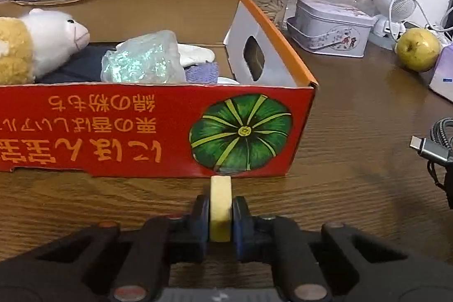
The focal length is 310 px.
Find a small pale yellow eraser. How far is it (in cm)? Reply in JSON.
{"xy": [220, 208], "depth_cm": 13.0}
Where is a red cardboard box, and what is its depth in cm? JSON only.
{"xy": [99, 129], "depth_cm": 16.2}
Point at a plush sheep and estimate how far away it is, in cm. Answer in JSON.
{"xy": [8, 51], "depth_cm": 16.2}
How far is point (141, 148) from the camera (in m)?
0.174
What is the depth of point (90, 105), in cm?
15.1
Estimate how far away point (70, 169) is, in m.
0.188
